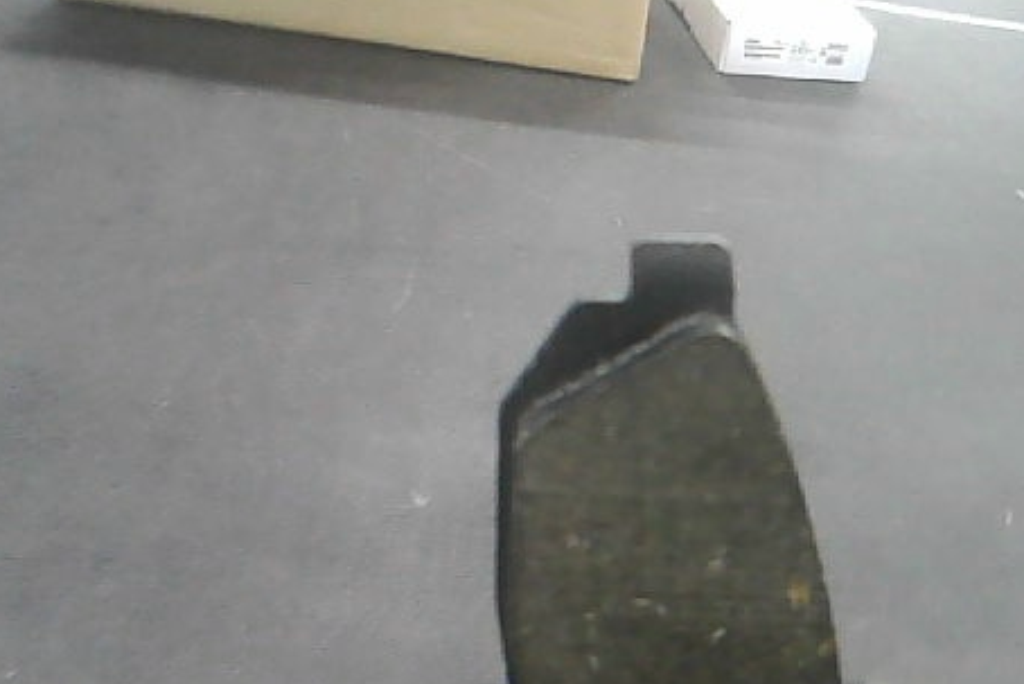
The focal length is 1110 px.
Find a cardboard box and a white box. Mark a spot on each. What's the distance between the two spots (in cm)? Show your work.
Cardboard box: at (585, 32), depth ~ 88.8 cm
White box: at (756, 32), depth ~ 95.8 cm
Difference across the image ~ 14.4 cm
Depth difference = 95.8 - 88.8 = 7.0 cm
Total distance = sqrt(difference across the image**2 + depth difference**2) = sqrt(14.4**2 + 7.0**2) = 16.0 cm
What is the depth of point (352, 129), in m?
0.762
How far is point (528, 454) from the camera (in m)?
0.113
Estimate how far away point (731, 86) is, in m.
0.952
